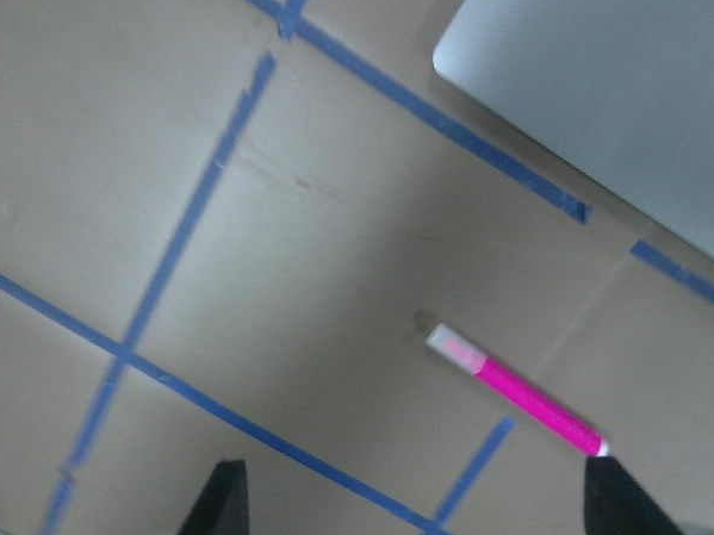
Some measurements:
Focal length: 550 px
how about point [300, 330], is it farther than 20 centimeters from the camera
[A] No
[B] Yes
B
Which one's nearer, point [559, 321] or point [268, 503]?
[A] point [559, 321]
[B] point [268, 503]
A
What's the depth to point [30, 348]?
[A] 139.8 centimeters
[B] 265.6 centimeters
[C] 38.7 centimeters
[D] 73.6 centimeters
C
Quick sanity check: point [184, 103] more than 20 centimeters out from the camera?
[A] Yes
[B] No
A
